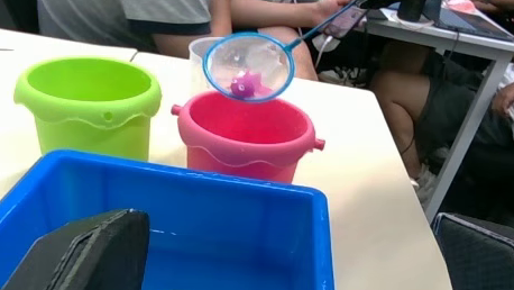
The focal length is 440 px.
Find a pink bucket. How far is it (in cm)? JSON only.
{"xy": [219, 120], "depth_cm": 39.4}
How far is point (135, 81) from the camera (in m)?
0.415
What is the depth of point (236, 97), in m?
0.386
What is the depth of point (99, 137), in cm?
34.9
